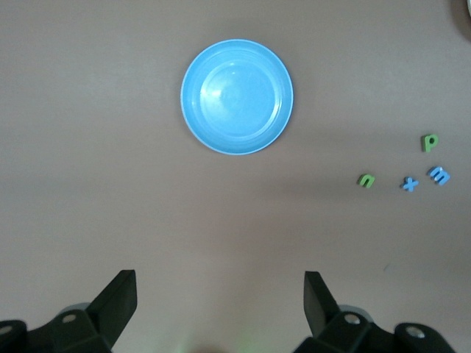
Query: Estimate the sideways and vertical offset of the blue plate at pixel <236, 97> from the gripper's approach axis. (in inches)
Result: right: 0.3 in and up: 7.1 in
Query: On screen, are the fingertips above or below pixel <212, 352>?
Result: above
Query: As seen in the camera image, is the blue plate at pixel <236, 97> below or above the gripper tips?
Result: above
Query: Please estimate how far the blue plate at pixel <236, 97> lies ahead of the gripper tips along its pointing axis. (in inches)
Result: 14.8 in
